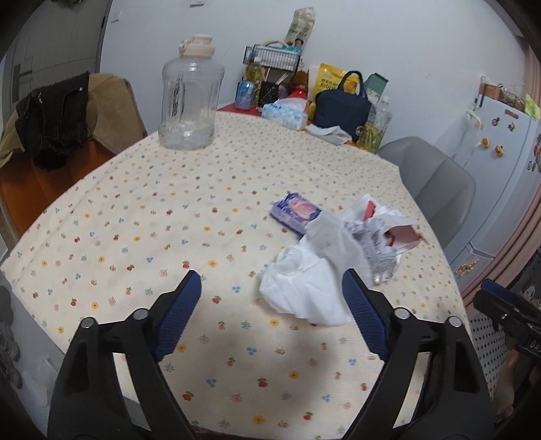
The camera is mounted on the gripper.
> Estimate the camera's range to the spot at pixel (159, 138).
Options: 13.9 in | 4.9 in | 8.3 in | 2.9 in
13.9 in
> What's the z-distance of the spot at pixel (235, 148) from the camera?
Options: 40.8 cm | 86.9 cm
40.8 cm
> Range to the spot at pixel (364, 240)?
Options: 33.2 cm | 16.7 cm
16.7 cm
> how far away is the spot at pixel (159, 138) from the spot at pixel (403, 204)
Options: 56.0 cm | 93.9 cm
56.0 cm
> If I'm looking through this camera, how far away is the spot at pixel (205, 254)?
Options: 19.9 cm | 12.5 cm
19.9 cm
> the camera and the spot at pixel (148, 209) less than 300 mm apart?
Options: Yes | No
Yes
